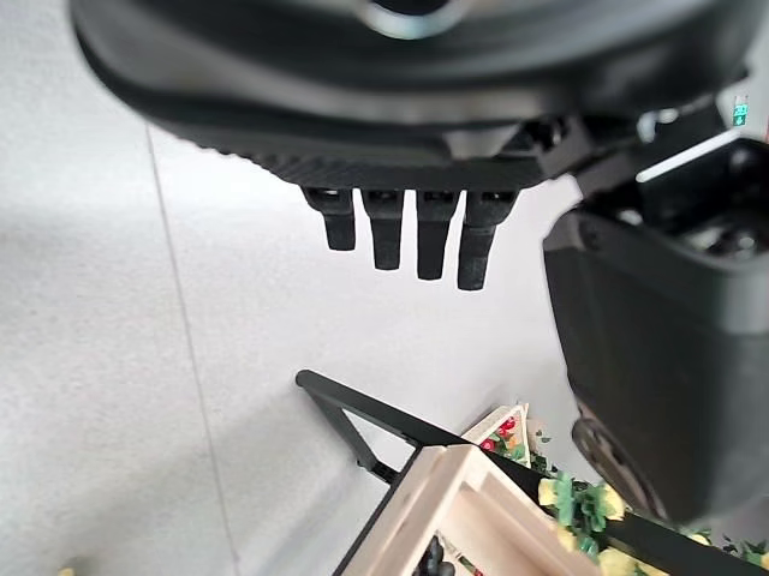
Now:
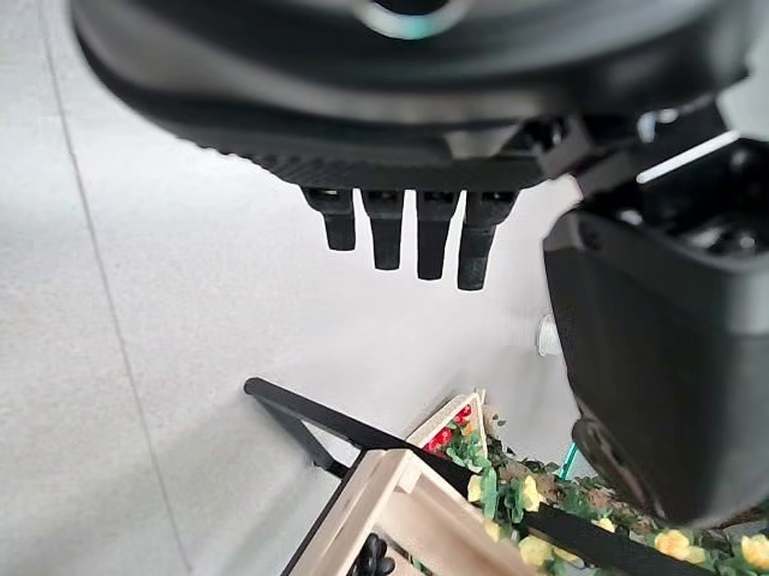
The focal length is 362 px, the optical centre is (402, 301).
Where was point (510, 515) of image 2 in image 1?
[588, 523]
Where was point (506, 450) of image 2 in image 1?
[551, 468]
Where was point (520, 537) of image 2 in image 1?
[599, 548]
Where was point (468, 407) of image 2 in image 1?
[511, 419]
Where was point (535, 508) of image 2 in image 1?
[619, 516]
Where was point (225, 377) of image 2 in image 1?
[278, 367]
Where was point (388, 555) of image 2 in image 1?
[446, 559]
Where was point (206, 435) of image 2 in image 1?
[258, 423]
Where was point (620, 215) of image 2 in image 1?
on the gripper
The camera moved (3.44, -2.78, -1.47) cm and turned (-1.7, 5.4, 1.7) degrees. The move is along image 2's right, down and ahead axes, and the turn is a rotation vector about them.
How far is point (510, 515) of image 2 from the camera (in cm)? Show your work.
Match in image 1: (588, 523)
Lens distortion: small
Without the rotation = (588, 523) rotated by (1.7, -5.4, -1.7) degrees = (550, 495)
Shift in x = 550 - 510 = 40 px
Pixels from centre = 550 - 402 = 148 px
Depth = (focal length · move right - pixels from centre · move ahead) / shift = (362 · 3.44 - 148 · (-1.47)) / 40 = (1245.28 - (-217.56)) / 40 = 1462.84 / 40 = 36.6 cm
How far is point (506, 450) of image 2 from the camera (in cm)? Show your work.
Match in image 1: (551, 468)
Lens distortion: small
Without the rotation = (551, 468) rotated by (1.7, -5.4, -1.7) degrees = (515, 446)
Shift in x = 515 - 506 = 9 px, too small to triangulate
Depth ≈ 119.6 cm
